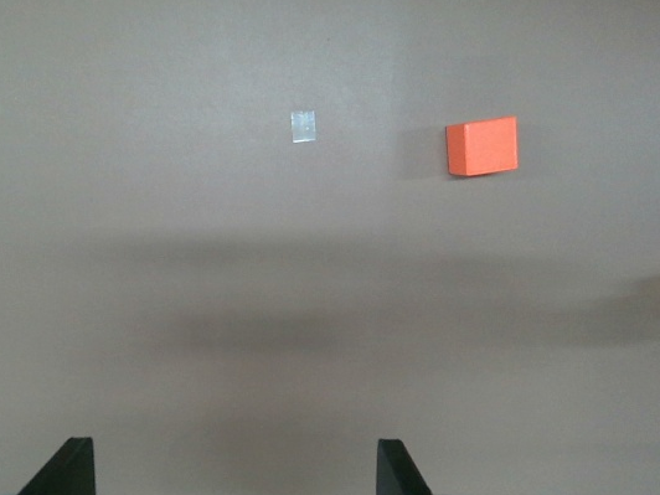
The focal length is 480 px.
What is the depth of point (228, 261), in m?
0.524
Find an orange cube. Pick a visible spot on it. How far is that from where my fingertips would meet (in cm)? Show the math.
Where the fingertips would meet: at (236, 450), depth ≈ 16.4 cm
Orange cube: at (481, 145), depth ≈ 45.1 cm
Ahead = object depth - fingertip depth = 45.1 - 16.4 = 28.7 cm
Right of the fingertips ≈ 21.3 cm
Down from the fingertips ≈ -17.8 cm
Total distance = √(ahead² + right² + down²) = √(28.7² + 21.3² + (-17.8)²) = 39.9 cm
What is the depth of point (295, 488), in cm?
58.6
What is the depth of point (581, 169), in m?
0.503
